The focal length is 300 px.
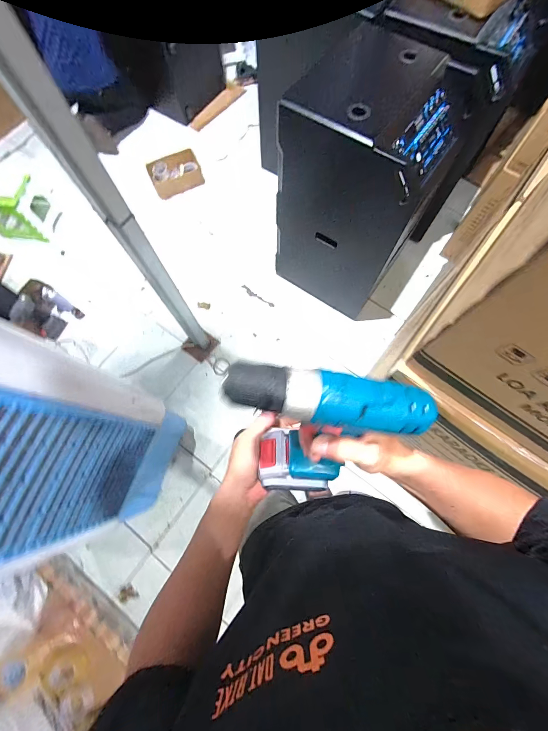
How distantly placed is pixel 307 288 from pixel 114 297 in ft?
3.595

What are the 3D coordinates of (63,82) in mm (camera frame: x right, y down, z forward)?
(-1150, -1548, 1649)

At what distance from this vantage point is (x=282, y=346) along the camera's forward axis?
158.8cm

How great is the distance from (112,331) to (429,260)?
1821 mm

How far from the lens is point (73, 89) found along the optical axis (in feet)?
5.584

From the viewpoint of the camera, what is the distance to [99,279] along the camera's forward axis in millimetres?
1774

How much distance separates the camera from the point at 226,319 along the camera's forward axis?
1.642 m

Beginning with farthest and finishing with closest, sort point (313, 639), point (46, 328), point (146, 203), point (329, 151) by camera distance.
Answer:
point (146, 203), point (46, 328), point (329, 151), point (313, 639)

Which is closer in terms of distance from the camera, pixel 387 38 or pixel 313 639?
pixel 313 639

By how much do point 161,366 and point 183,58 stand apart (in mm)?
1963

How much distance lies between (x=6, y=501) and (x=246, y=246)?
1615 millimetres

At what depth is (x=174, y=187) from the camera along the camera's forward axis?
1.861 metres

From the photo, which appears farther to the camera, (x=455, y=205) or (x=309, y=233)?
(x=455, y=205)

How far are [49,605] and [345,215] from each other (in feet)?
6.038

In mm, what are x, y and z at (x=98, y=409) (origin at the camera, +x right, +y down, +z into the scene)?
(-379, 96, 649)

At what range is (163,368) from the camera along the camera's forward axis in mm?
1530

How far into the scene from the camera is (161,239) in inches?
68.09

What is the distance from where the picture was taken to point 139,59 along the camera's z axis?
1.798 m

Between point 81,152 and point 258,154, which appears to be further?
point 258,154

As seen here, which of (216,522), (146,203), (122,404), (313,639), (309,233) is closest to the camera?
(313,639)

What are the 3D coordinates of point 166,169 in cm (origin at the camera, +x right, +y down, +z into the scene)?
(-64.8, -118.5, 182.3)

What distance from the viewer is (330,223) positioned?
1.188m

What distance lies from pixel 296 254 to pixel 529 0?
3.790ft
